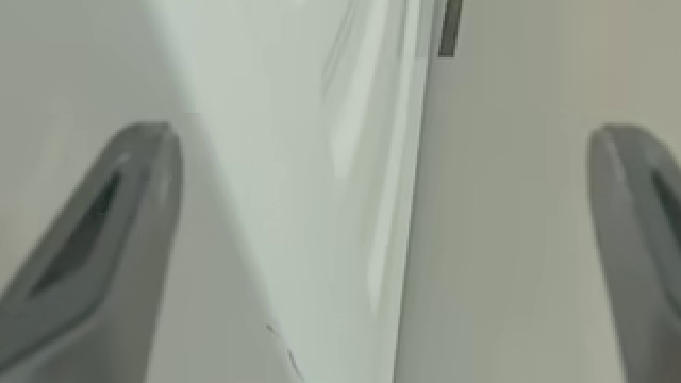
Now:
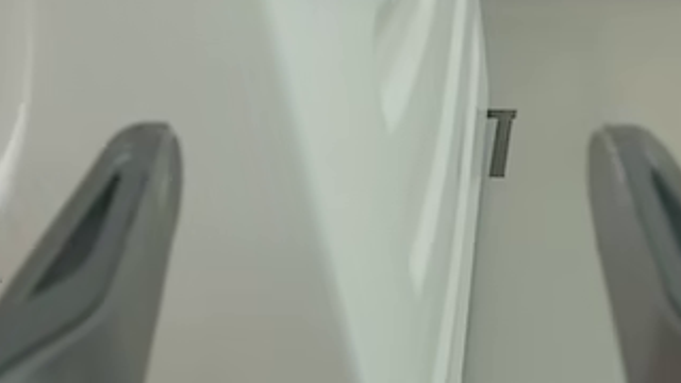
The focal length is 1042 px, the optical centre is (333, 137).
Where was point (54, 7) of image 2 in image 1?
out of view
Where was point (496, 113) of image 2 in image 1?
out of view
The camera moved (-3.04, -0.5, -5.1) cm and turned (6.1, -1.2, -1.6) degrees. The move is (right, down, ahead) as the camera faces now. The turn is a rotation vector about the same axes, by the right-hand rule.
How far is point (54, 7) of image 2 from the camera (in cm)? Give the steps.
Match in image 1: out of view, so can't triangulate
Estimated depth ≈ 30.7 cm
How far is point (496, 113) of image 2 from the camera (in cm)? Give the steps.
Match in image 1: out of view, so can't triangulate
Estimated depth ≈ 90.5 cm
